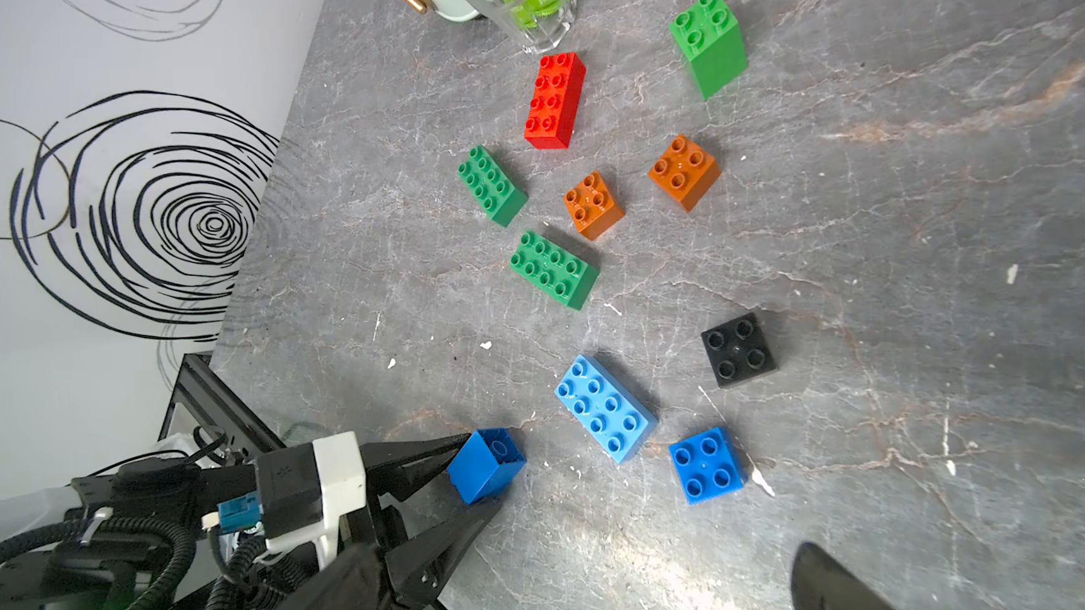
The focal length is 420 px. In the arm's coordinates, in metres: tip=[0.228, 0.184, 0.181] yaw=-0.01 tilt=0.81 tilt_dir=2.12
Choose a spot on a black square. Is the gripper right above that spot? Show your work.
Black square: pixel (739, 347)
Where the gripper would land: (726, 479)
Offset right in the image: about 0.010 m
Offset up in the image: about 0.066 m
Image right, in the arm's axes = (cos(yaw), sin(yaw)) = (cos(-0.01), sin(-0.01)) = (1.000, -0.010)
Image up, in the arm's axes = (-sin(yaw), cos(yaw)) = (0.010, 1.000)
Move = offset right * image right + offset up * image up = 0.010 * (1.000, -0.010) + 0.066 * (0.010, 1.000) = (0.011, 0.066) m
Goal = tip + move = (0.228, 0.184) + (0.011, 0.066) = (0.239, 0.250) m
Length of the move = sqrt(0.011^2 + 0.066^2) = 0.067 m
Lined up (within 0.02 m)? 0.067 >= 0.02, so no
